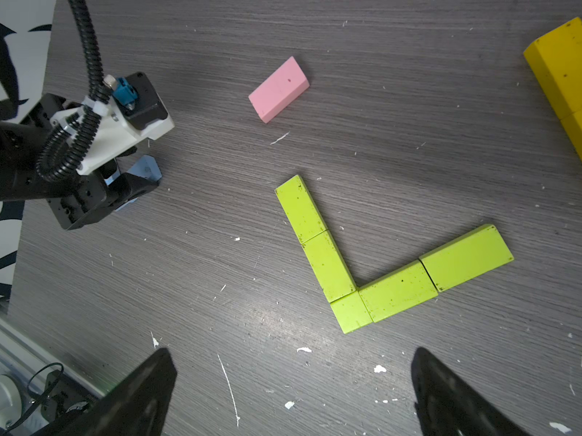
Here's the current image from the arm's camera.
Measured from the camera, the spot at pixel (530, 99) is 19.5 centimetres away.
Measured from the camera, the spot at pixel (307, 411) is 25.8 centimetres away.
Measured from the camera, the spot at pixel (309, 258) is 24.2 centimetres away.
Measured from the camera, the spot at pixel (233, 237) is 29.1 centimetres away.
Measured from the camera, the spot at pixel (314, 103) is 25.9 centimetres away.
Measured from the camera, the spot at pixel (443, 353) is 21.4 centimetres away.
Looking through the camera, the spot at pixel (20, 225) is about 44.6 centimetres away.
The straight-line distance between the spot at pixel (530, 99) and the spot at pixel (443, 353) is 21.4 centimetres.
